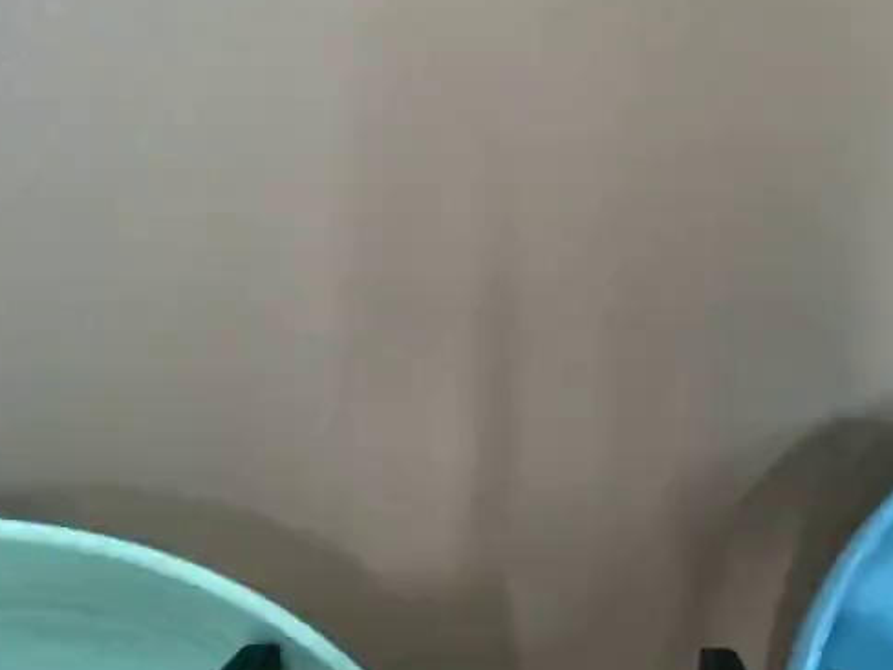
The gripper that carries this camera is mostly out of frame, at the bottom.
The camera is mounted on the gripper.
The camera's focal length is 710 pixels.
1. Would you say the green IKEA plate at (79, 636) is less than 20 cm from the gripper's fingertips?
yep
